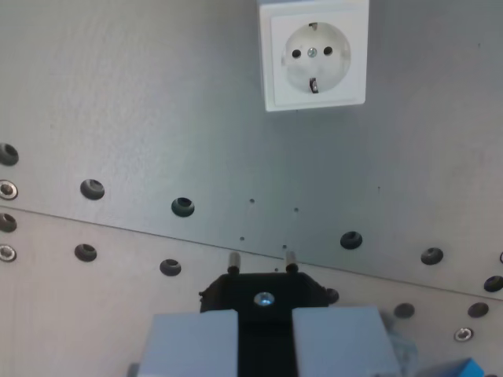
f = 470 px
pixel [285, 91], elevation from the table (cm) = 5.1
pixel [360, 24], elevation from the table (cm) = 5.2
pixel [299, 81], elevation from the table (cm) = 3.9
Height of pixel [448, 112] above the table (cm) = 0.0
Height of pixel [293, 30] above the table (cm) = 5.2
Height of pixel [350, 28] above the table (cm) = 5.2
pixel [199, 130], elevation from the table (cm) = 0.0
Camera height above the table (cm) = 33.0
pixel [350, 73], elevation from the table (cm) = 5.1
